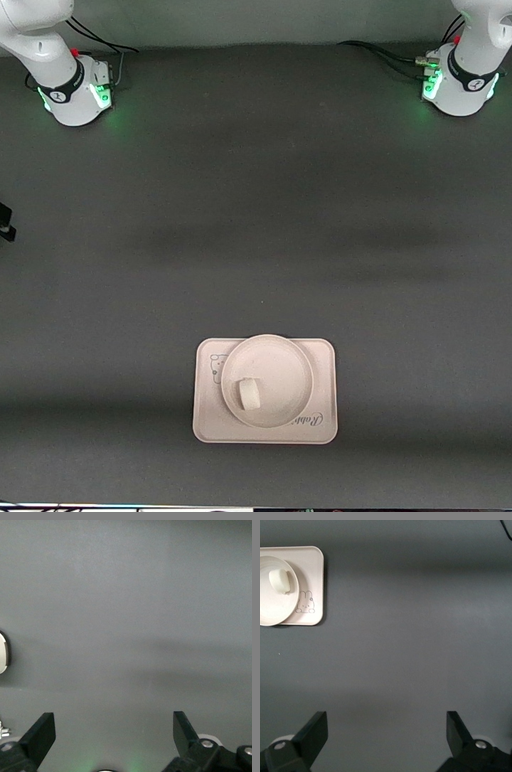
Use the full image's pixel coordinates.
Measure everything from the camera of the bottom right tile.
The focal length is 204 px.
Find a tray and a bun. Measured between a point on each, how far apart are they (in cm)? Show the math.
Tray: at (313, 567), depth ≈ 57.6 cm
Bun: at (280, 581), depth ≈ 55.1 cm
Difference across the image ≈ 9.3 cm
Depth difference = 57.6 - 55.1 = 2.5 cm
Total distance = √(difference across the image² + depth difference²) = √(9.3² + 2.5²) = 9.6 cm
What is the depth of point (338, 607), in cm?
57.2
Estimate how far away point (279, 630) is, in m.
0.601
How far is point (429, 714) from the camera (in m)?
0.554
